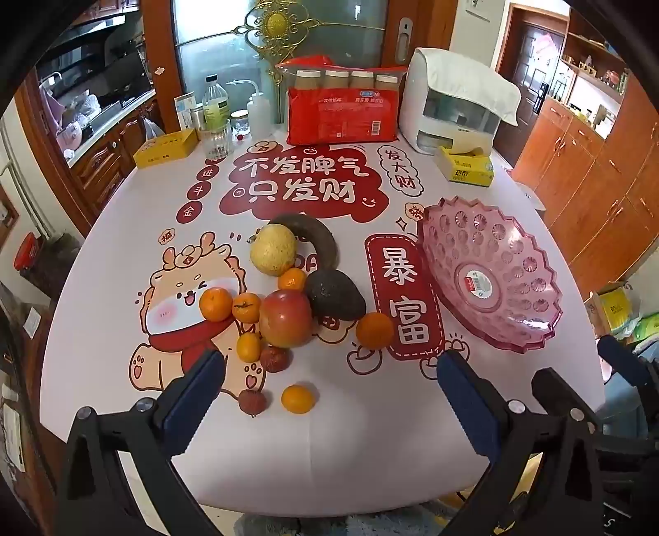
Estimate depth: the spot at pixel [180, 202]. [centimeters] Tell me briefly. Looking through the camera, the spot at pixel [180, 202] is about 44.4cm away.
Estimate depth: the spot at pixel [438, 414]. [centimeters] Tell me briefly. Looking through the camera, the spot at pixel [438, 414] is about 26.0cm away.
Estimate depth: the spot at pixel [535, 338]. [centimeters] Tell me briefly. Looking through the camera, the spot at pixel [535, 338] is about 25.1cm away.
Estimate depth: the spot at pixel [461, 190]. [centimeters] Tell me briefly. Looking through the camera, the spot at pixel [461, 190] is about 51.0cm away.
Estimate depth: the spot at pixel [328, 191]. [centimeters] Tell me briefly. Looking through the camera, the spot at pixel [328, 191] is about 46.9cm away.
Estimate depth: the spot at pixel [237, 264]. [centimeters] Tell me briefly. Looking through the camera, the spot at pixel [237, 264] is about 36.6cm away.
